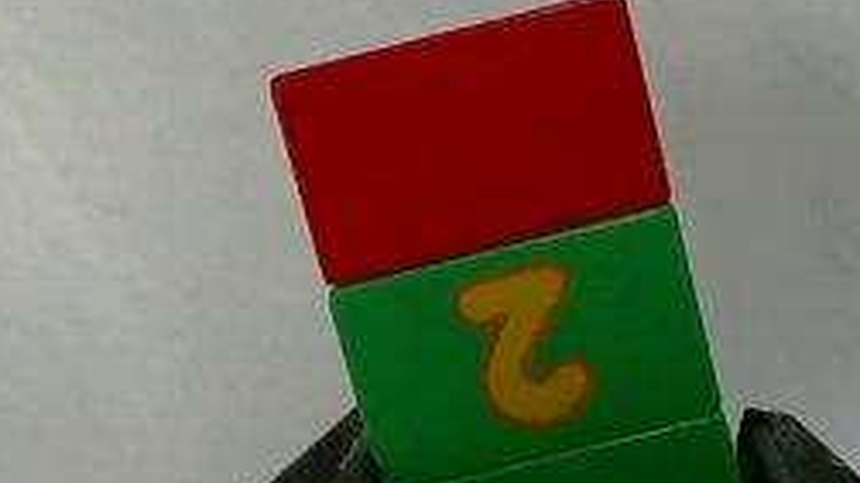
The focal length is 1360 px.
Operator: Could a parallel gripper set to 0.03 meters close around the green brick at (628,320)?
Robot: Yes.
Operator: What size is the green brick at (628,320) along its longest edge?
Robot: About 0.03 meters.
